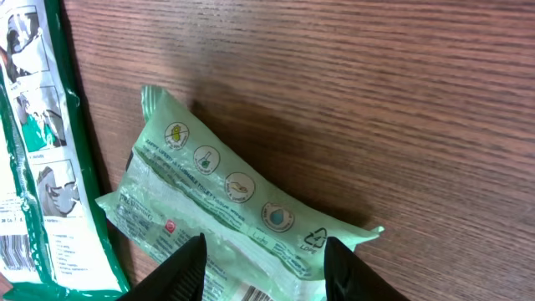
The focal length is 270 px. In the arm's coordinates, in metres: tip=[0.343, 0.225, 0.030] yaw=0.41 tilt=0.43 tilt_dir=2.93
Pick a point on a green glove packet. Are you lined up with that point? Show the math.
Green glove packet: pixel (192, 191)
Where the gripper would land: (279, 228)
Error right in the image ≈ -0.038 m
Error up in the image ≈ 0.012 m
Image right, in the arm's axes = (cos(yaw), sin(yaw)) = (cos(0.41), sin(0.41)) = (0.917, 0.399)
Image up, in the arm's axes = (-sin(yaw), cos(yaw)) = (-0.399, 0.917)
Move = error right × image right + error up × image up = -0.038 × (0.917, 0.399) + 0.012 × (-0.399, 0.917) = (-0.040, -0.004) m
Goal = tip + move = (0.343, 0.225) + (-0.040, -0.004) = (0.303, 0.221) m
Distance to move = √((-0.040)² + (-0.004)²) = 0.040 m
Lined up (within 0.02 m)? 0.040 ≥ 0.02, so no
